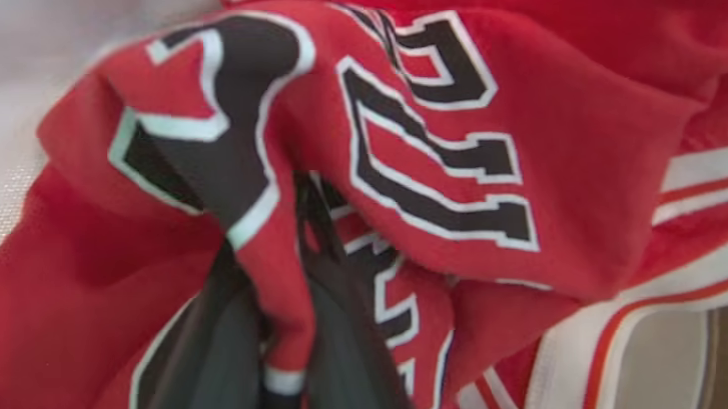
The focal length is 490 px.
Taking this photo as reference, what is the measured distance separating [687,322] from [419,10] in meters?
0.115

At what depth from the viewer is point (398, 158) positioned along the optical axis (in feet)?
0.319

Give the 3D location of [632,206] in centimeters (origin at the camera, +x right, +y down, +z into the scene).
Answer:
(5.2, 0.0, 10.6)

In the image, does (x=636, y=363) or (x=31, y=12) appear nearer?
(x=31, y=12)

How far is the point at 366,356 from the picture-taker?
0.224 ft

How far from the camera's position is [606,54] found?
4.34 inches

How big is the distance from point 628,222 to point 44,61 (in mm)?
162

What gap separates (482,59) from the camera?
10.9cm

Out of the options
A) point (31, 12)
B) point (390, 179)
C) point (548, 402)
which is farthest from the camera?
point (548, 402)

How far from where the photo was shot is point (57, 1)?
4.78 inches

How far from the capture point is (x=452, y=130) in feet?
0.352

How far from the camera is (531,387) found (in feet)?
0.516

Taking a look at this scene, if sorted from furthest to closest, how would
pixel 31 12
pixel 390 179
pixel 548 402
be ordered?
pixel 548 402
pixel 31 12
pixel 390 179

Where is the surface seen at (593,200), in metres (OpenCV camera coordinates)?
(0.045, -0.001, 0.108)

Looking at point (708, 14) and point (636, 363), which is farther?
point (636, 363)

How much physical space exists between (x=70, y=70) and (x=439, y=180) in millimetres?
127

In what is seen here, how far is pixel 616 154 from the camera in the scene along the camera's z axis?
10.5 centimetres

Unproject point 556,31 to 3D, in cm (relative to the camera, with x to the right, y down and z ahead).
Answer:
(4.2, -3.8, 11.2)

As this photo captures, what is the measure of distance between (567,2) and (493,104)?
0.028m

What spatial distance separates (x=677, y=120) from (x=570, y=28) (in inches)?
1.11

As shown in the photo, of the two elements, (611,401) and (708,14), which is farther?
(611,401)

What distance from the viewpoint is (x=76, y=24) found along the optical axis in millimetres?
133
